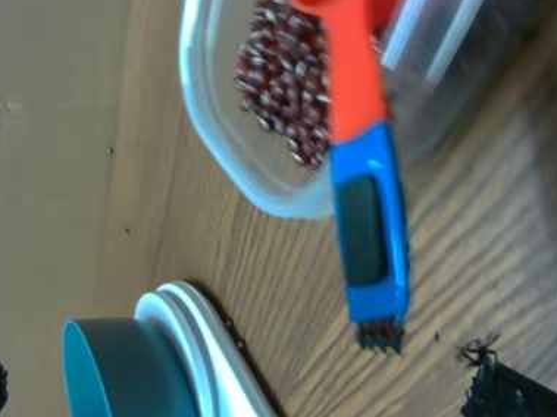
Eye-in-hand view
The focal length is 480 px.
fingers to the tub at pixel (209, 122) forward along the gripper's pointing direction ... 13 cm
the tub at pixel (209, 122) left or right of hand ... left
